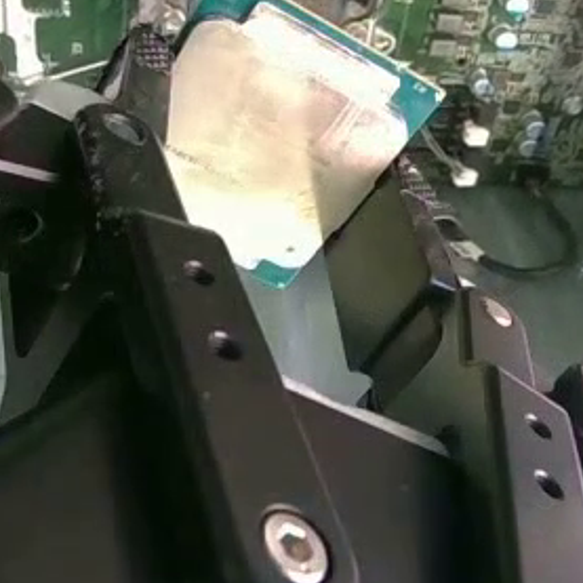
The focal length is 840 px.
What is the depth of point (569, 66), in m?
0.328
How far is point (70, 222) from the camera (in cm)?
10.9
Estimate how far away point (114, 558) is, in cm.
6.3
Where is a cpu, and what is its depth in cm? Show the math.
Location: (278, 137)
Edges: (171, 76), (366, 193)
Size in the image = √((366 − 171)² + (193 − 76)²) = 227 px
Real size ≈ 4.0 cm
Distance from the camera = focal length × real size / size in the image = 840 × 4.0 / 227 = 14.8 cm
